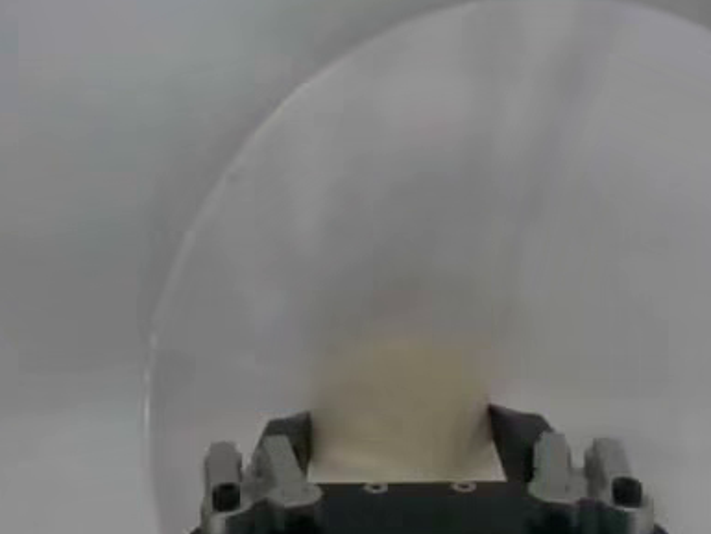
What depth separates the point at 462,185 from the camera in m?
0.236

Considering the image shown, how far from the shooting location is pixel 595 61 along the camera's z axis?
0.225 meters

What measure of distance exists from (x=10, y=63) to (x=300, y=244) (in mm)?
123

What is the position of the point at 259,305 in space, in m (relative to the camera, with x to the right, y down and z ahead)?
(-0.035, 0.014, 0.222)

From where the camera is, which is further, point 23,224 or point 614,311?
point 614,311

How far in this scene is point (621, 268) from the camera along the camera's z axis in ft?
0.815

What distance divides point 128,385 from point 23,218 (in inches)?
2.84

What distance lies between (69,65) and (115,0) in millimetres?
29

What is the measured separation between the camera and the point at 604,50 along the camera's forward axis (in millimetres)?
224

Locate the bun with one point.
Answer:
[401, 401]

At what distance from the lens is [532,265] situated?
0.244 m

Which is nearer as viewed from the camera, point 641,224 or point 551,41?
point 551,41

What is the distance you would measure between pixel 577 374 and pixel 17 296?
22.1 cm

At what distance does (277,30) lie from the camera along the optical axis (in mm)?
235

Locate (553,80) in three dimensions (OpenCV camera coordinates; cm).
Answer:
(7.4, -7.0, 22.7)

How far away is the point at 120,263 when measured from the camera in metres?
0.232

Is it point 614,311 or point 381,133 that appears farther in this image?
point 614,311

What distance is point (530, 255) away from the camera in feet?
0.799
